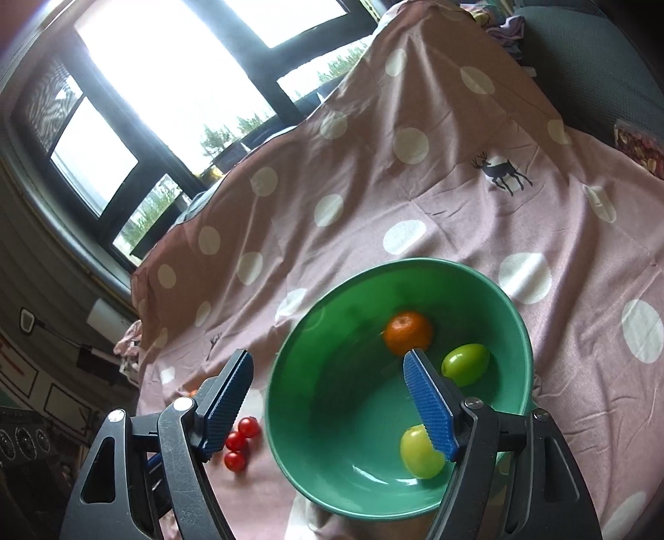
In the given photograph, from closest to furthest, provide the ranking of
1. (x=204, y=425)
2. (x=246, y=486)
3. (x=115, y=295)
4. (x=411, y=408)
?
(x=204, y=425)
(x=411, y=408)
(x=246, y=486)
(x=115, y=295)

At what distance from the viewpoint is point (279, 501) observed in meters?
0.198

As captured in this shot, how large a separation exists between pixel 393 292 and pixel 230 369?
0.183 metres

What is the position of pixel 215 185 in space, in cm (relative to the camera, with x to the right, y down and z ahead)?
(-31.9, -27.5, 61.8)

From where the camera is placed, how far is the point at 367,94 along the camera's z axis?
42.3 centimetres

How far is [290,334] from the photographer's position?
23.7 centimetres

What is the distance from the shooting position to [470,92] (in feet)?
0.968

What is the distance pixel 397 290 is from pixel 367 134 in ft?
1.196

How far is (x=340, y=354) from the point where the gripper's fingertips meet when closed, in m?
0.141

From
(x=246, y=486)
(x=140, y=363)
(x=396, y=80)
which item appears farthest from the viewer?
(x=140, y=363)

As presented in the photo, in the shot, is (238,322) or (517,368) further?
(238,322)

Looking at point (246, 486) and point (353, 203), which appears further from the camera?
point (353, 203)

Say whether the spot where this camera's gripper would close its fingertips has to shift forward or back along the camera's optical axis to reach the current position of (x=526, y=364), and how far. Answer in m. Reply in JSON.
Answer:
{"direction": "back", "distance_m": 0.021}

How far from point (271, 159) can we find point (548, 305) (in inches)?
22.70

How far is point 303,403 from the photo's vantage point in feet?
0.752

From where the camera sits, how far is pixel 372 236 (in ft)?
1.296

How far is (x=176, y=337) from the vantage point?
1.950 ft

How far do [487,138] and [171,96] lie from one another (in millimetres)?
1317

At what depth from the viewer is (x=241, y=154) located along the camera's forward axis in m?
1.138

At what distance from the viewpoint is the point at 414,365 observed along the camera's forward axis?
3.94 inches

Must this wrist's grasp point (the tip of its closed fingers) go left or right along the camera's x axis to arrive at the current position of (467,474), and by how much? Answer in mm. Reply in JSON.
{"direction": "right", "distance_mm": 33}

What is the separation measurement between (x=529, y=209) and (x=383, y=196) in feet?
0.826

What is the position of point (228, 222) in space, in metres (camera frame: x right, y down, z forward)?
(-0.244, -0.148, 0.560)

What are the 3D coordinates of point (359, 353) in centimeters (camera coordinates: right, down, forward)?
(3.0, 7.3, 26.4)

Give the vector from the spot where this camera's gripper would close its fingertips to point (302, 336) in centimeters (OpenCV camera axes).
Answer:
(-2.9, 1.3, 11.4)

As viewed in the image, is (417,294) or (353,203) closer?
(417,294)

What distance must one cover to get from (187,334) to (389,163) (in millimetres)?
604
